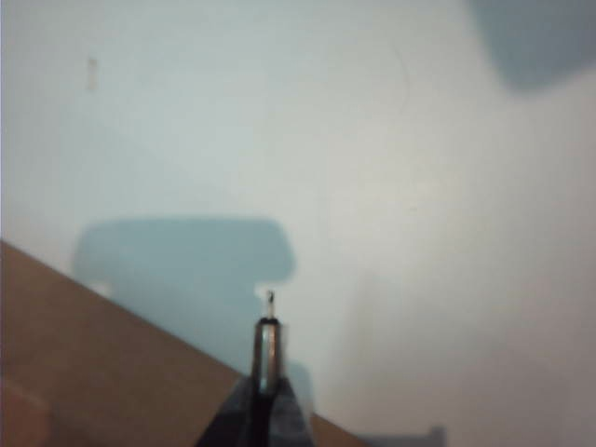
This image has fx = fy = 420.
> From the viewpoint of this shot, is the white table at (419, 186) under 7.4 centimeters away?
No.
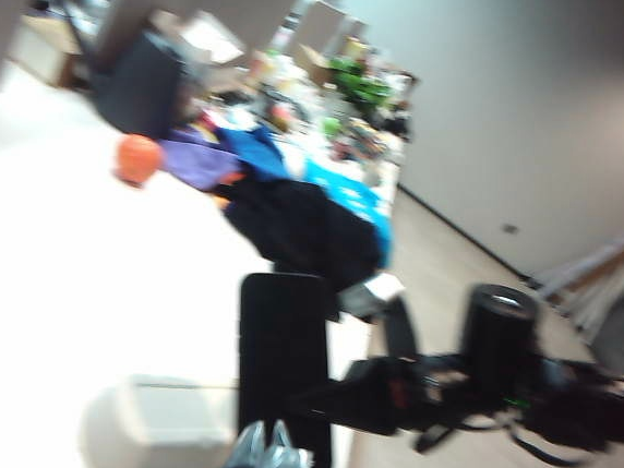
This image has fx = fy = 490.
> From the viewpoint of this shot, is the spot at pixel (430, 55) under 200 centimeters away?
No.
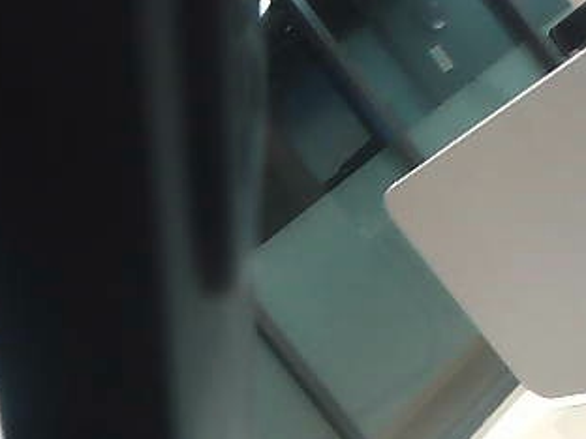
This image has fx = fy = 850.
> From the viewpoint of this shot, is the phone at (106, 319) under 4 centimeters away?
No.
